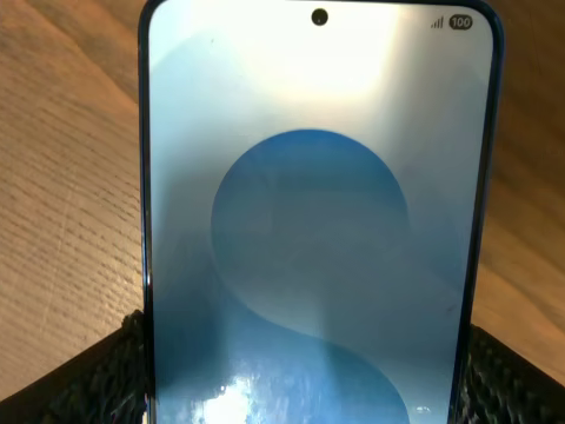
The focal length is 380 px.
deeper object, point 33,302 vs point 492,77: Point 33,302
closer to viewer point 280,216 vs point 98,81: Point 280,216
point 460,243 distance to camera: 0.08 m
